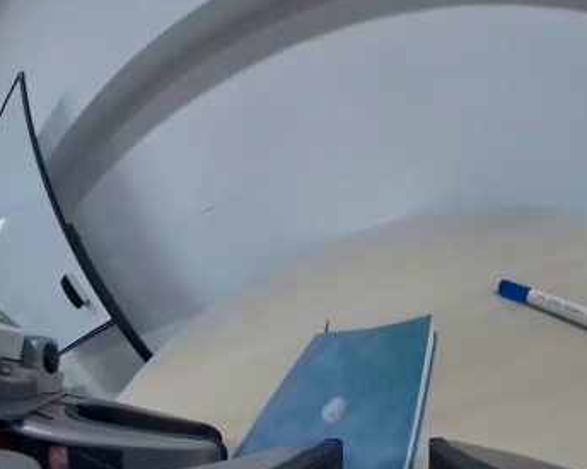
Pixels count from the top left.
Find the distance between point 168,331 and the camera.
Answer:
1.211 m
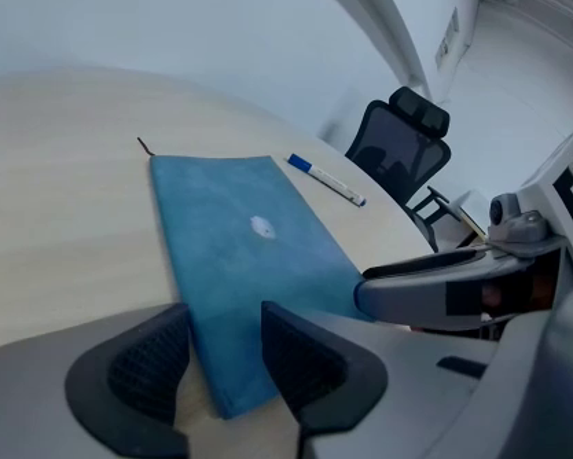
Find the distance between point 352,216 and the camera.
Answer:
0.319 m
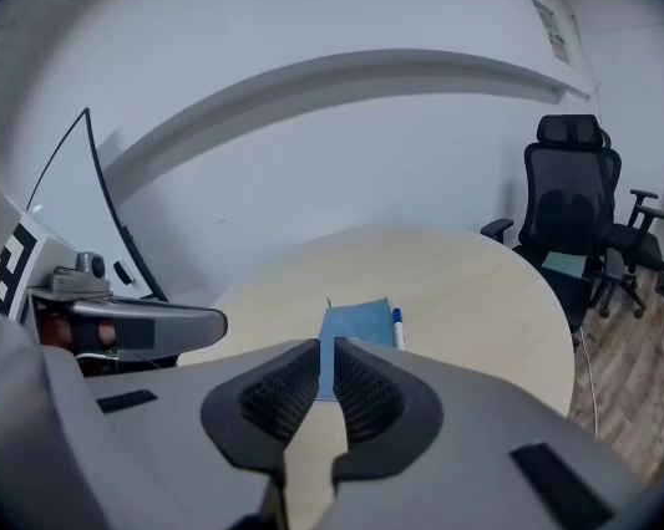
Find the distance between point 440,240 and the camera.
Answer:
0.603 m
